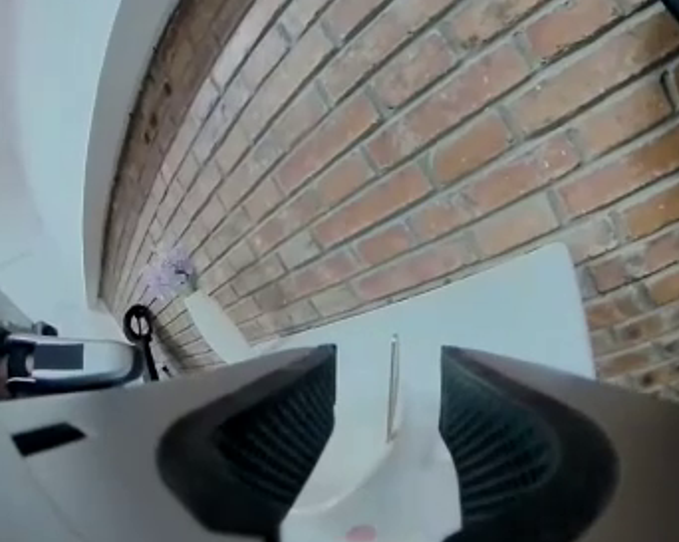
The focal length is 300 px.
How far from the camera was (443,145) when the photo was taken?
0.337 meters

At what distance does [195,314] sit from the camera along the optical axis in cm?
68.7

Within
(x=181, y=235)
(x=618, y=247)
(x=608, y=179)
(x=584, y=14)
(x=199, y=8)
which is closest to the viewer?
(x=584, y=14)

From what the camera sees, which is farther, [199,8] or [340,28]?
[199,8]

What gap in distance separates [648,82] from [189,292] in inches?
34.37

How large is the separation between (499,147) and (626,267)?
23.7cm

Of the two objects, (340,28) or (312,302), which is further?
(312,302)

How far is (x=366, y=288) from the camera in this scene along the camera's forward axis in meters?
0.545

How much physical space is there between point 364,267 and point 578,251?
1.087 feet

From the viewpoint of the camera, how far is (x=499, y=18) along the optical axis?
0.727 feet

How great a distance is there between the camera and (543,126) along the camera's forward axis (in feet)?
0.861

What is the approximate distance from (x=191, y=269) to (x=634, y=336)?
84.4 cm

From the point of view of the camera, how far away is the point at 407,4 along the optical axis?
0.260 m

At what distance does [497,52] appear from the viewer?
0.244 m

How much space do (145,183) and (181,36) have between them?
0.497m

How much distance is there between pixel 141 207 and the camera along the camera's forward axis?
3.055ft

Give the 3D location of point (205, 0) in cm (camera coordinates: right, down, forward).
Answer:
(-27.1, -47.4, 39.6)

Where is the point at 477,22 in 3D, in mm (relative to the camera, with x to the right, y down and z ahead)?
(150, -271, 236)

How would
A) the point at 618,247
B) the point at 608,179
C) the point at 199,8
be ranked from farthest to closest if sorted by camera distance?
the point at 199,8, the point at 618,247, the point at 608,179

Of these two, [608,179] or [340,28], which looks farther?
[340,28]

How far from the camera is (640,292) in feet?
0.976

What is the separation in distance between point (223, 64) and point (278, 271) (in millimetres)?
428

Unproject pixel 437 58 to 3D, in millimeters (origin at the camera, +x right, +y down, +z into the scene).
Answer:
(112, -247, 281)
